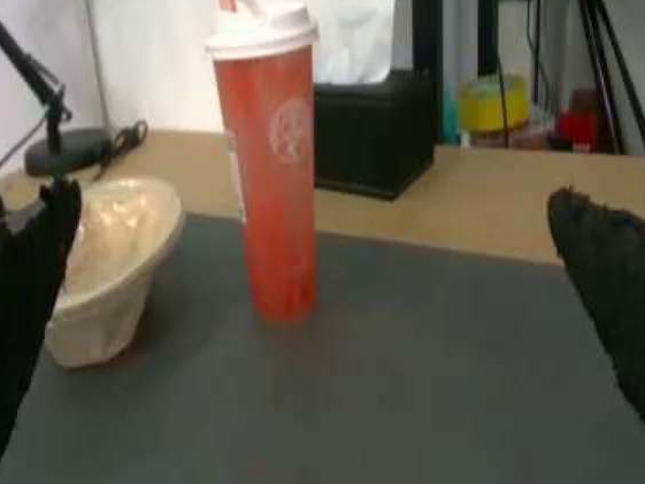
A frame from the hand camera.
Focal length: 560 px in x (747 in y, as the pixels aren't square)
### depth from camera for the point at (404, 276)
Measure in cm.
51.9 centimeters.

### Is it the case that the point at (175, 169) lies farther from the camera than the point at (288, 301)? (yes/no)
Yes

### Estimate, in the real 3D scene, the distance from the point at (404, 276) to the point at (288, 301). Measure in cm.
Roughly 11.6 centimeters.

### What distance is the point at (370, 301) from the camera at? Measure in cm.
That's 49.1 centimeters.

### Is the point at (325, 342) nearer than 22 centimeters to the camera or not? (yes/no)
No

### Tell me how far into the scene the point at (253, 79) sits, measured from the camera. Measure in cm.
It's 39.8 centimeters away.

### Quick sanity check: the point at (101, 199) more than 90 centimeters out from the camera? (yes/no)
No

